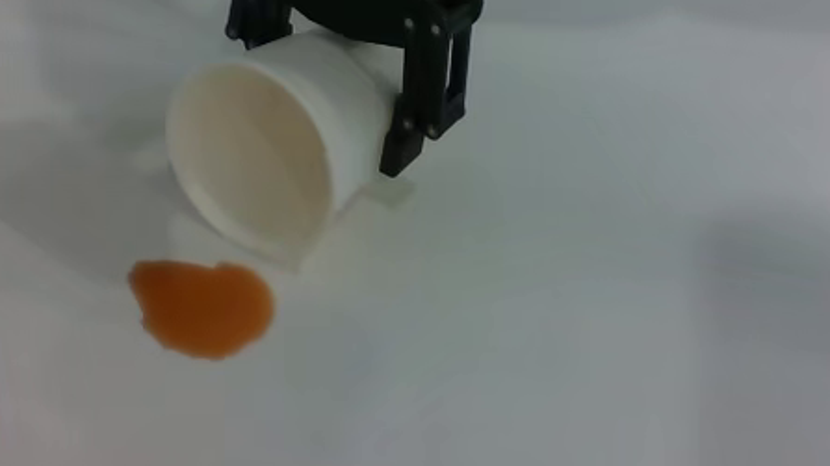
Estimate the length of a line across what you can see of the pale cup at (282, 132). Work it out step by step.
Real size ≈ 8.1 cm
Endpoints: (200, 215), (358, 57)
Apparent size = √((358 − 200)² + (215 − 57)²) = 223 px
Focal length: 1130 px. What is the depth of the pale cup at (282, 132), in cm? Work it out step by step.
Distance from the camera = focal length × real size / apparent size = 1130 × 8.1 / 223 = 41.0 cm
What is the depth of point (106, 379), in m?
0.356
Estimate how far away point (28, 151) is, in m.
0.427
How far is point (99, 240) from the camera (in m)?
0.398
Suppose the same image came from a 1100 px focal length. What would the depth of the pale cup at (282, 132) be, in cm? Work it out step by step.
Distance from the camera = focal length × real size / apparent size = 1100 × 8.1 / 223 = 40.0 cm
